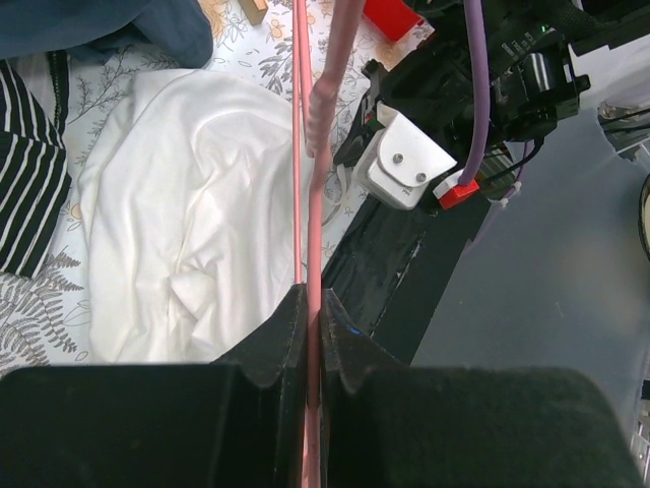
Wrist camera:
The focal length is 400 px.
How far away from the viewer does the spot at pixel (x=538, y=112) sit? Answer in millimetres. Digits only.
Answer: 370
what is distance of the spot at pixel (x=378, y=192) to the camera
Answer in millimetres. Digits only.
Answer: 247
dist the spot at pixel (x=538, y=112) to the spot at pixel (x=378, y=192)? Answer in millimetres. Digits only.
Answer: 229
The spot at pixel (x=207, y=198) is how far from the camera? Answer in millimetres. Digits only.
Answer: 342
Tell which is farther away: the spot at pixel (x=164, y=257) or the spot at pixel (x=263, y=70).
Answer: spot at pixel (x=263, y=70)
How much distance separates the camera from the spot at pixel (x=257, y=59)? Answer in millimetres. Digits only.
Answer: 393
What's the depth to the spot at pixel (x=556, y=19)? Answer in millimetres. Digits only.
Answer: 229
